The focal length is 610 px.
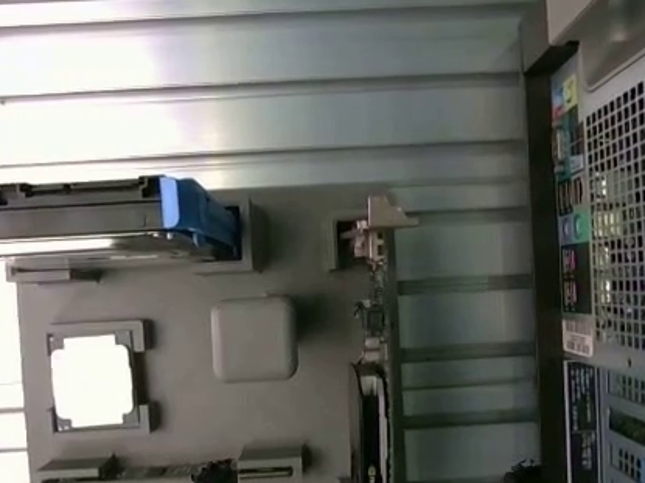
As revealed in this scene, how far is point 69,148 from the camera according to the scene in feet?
1.204

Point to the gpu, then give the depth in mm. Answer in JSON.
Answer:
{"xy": [372, 441], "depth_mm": 272}

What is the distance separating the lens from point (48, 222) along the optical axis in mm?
206

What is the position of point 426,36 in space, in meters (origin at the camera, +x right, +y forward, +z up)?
(0.061, 0.366, 0.118)

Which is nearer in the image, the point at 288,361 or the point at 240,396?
the point at 288,361

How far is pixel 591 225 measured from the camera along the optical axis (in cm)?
30.1

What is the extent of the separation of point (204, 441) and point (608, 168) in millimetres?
258

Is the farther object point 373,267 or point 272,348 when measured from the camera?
point 373,267

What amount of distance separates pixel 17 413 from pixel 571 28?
36.4 cm

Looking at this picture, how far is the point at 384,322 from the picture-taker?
0.916 ft

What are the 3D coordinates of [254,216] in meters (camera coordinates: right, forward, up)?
(-0.036, 0.327, 0.013)

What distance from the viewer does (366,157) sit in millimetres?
363

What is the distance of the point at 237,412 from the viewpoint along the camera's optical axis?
0.348 metres

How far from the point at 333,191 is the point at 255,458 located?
0.157 meters

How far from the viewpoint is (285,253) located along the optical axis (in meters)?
0.355

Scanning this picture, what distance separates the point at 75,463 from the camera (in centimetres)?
33.3

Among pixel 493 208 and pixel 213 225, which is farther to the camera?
pixel 493 208

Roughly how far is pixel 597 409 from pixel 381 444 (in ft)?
0.471
